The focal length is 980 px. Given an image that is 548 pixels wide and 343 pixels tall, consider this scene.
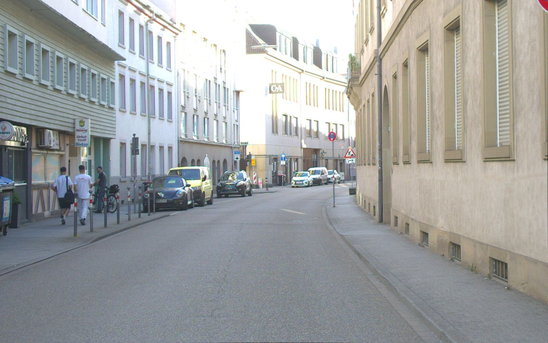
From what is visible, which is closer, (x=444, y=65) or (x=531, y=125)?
(x=531, y=125)

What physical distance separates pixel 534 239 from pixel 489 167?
8.14ft

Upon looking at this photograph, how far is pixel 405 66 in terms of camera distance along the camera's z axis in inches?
938

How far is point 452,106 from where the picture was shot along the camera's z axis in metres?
16.5

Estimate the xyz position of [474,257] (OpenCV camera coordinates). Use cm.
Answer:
(307, 135, 1482)

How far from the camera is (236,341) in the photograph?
9104mm

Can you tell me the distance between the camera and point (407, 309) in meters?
11.4

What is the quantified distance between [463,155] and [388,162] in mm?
13437

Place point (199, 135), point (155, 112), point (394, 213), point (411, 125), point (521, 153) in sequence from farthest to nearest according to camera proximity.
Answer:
point (199, 135) > point (155, 112) > point (394, 213) > point (411, 125) > point (521, 153)

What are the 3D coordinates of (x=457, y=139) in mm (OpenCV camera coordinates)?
(3103, -472, 16348)

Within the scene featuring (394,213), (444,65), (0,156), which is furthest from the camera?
(394,213)

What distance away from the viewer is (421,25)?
65.9ft

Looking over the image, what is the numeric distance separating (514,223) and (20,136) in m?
16.1

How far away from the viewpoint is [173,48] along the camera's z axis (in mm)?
54834

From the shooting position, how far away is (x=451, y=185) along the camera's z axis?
16.7 m

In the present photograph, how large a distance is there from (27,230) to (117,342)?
55.5 feet

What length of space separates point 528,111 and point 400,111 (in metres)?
13.9

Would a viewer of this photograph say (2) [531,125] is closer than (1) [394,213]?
Yes

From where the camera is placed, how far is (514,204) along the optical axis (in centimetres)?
1245

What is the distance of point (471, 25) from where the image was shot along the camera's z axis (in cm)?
1481

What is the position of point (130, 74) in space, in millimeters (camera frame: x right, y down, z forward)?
(-6539, -4307, 45270)

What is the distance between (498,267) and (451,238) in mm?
3370

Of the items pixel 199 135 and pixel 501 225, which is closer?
pixel 501 225
